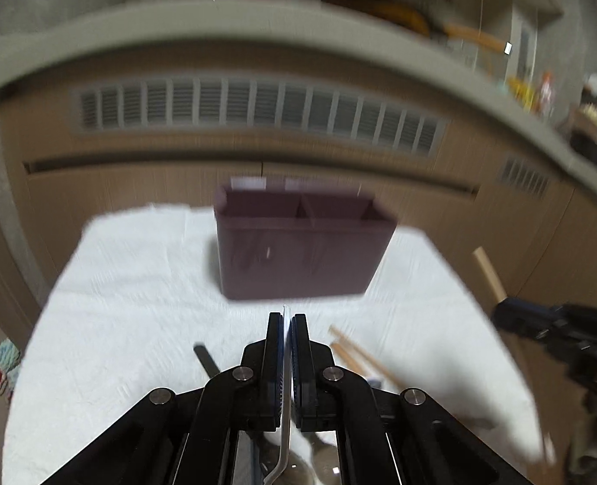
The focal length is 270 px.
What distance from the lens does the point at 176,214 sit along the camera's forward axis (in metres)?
0.377

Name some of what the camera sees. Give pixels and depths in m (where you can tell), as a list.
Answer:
- white plastic spoon [281, 441]
- white towel [133, 285]: 0.265 m
- dark purple utensil caddy [301, 247]: 0.252 m

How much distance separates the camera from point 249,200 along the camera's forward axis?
0.290 meters

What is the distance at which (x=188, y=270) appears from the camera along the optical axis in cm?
30.5

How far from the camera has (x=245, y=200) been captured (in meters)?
0.288

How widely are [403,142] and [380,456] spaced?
426mm

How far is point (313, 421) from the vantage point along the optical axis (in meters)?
0.064

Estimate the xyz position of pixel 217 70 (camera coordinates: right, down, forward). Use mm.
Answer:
(-101, -223, 281)

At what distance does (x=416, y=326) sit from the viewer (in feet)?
0.961

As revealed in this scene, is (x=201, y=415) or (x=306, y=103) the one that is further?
(x=306, y=103)

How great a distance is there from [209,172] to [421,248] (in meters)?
0.376

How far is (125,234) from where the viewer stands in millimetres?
332

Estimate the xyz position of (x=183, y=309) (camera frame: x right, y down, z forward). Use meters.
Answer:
(-0.121, 0.071, 0.257)

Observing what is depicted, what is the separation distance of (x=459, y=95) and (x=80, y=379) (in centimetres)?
62.5

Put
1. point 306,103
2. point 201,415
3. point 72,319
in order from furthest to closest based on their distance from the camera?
1. point 306,103
2. point 72,319
3. point 201,415

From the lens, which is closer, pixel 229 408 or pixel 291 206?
pixel 229 408

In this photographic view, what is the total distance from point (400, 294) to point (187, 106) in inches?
14.94

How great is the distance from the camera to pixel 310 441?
0.171m
